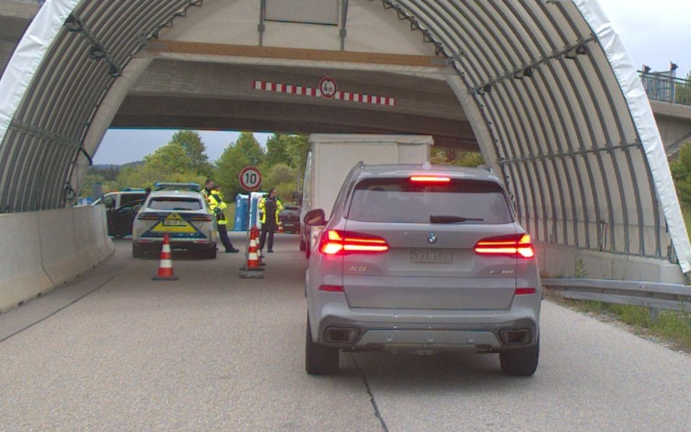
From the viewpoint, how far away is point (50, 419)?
7714 mm

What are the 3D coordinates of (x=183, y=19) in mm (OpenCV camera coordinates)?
(-3693, -4309, 25644)

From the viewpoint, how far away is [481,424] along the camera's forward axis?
7800 millimetres

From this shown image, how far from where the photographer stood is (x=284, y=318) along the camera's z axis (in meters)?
13.6

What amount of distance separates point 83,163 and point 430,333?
18.5 m

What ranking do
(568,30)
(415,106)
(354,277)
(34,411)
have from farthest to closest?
(415,106) → (568,30) → (354,277) → (34,411)

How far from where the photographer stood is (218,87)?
37209mm

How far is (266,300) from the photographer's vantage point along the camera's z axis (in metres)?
15.8

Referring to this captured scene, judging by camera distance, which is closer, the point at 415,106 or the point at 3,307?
the point at 3,307

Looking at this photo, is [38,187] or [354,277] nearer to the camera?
[354,277]

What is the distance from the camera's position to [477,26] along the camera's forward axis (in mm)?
22683

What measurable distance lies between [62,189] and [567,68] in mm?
11505

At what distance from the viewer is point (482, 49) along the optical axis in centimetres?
2344

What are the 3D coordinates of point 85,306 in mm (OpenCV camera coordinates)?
(-3376, 1124, 14894)

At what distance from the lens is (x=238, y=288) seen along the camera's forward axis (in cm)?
1791

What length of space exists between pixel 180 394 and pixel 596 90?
1203cm

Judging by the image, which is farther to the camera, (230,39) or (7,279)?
(230,39)

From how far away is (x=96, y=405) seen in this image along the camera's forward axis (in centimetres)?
803

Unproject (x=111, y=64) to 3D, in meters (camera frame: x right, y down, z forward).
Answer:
(-4.77, -2.97, 23.08)

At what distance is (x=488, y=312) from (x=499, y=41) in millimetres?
14267

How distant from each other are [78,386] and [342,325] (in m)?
2.15

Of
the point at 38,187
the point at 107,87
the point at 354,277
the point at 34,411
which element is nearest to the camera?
the point at 34,411

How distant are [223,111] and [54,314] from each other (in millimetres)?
29365
